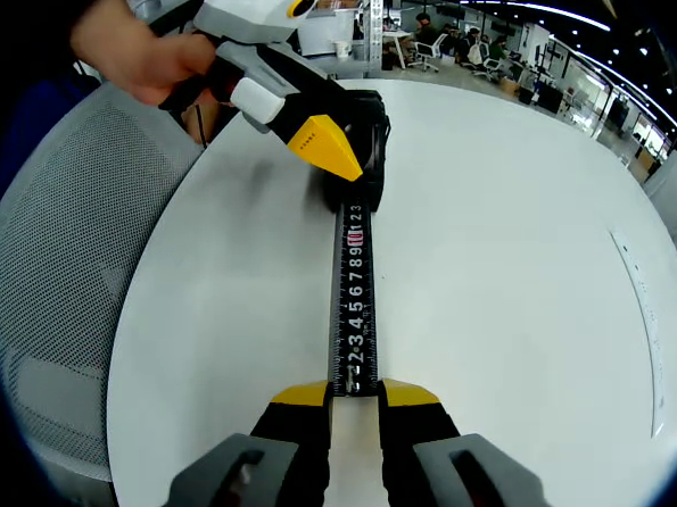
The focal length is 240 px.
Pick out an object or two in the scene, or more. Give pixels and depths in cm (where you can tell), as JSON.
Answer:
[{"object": "blade", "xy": [356, 301], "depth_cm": 13.4}, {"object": "case", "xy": [356, 148], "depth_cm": 15.1}, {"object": "grey mesh chair", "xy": [55, 297]}]

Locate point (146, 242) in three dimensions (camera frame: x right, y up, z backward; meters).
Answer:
(-0.233, 0.017, -0.225)

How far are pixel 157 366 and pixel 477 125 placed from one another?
483mm

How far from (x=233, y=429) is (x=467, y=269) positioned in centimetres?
19.1

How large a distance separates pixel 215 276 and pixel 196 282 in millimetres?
19

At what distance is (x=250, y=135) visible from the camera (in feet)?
0.99

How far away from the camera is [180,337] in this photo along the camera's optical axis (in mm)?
143

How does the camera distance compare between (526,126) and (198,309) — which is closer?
(198,309)

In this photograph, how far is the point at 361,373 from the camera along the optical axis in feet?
0.36

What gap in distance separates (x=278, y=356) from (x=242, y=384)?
30 millimetres

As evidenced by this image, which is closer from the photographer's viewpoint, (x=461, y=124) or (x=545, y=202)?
(x=545, y=202)

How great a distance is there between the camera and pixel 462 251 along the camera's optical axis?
0.17m

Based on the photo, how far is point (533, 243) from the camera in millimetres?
167

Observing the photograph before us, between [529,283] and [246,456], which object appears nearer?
[246,456]

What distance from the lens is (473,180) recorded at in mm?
215

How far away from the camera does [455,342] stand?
0.428ft

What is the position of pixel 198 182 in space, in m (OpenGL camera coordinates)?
(-0.168, 0.087, -0.248)

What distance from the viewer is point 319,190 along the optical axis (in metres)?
0.21
